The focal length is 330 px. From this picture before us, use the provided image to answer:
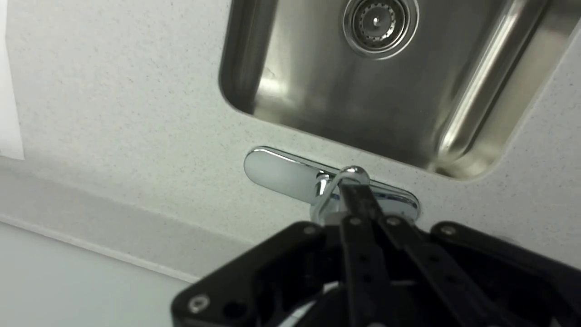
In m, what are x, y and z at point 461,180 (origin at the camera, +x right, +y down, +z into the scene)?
(0.228, 0.021, 0.447)

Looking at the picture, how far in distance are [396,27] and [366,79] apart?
90 mm

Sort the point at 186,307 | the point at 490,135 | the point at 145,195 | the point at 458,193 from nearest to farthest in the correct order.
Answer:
the point at 186,307
the point at 458,193
the point at 490,135
the point at 145,195

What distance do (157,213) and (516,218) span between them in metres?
0.529

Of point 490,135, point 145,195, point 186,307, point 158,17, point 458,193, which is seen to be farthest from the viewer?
point 145,195

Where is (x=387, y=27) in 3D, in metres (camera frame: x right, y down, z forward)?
(0.155, -0.221, 0.538)

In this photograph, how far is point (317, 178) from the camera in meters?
0.459

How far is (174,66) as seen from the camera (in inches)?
17.32

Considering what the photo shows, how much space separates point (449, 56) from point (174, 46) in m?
0.412

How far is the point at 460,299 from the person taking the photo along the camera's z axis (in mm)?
80

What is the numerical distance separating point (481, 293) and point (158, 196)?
0.514 m

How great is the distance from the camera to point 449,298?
8.0cm

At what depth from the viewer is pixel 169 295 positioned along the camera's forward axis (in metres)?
0.429

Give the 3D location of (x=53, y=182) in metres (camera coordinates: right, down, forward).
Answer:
(-0.384, 0.030, 0.537)

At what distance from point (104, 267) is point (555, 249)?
61.2cm

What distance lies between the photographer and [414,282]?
3.80 inches

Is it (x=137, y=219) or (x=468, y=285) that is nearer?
(x=468, y=285)

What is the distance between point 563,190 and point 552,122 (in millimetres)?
97

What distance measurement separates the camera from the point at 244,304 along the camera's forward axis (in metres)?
0.088

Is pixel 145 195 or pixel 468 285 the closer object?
pixel 468 285

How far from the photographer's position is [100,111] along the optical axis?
18.94 inches

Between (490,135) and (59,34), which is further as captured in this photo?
(490,135)

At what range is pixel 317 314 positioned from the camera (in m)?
0.085
